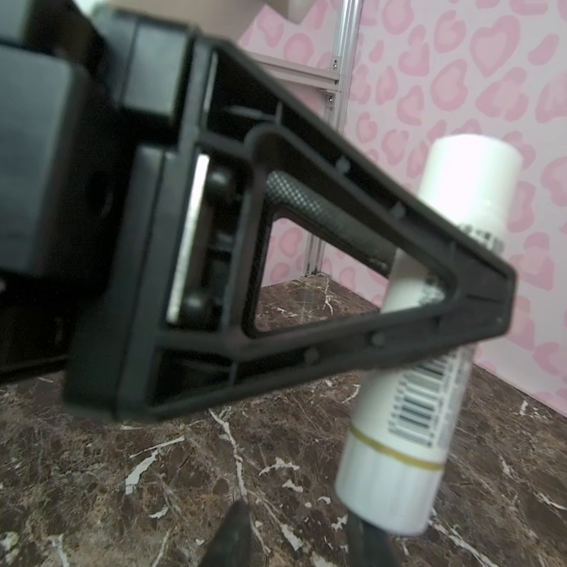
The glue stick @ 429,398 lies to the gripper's right.
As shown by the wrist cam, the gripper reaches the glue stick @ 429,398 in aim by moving up.
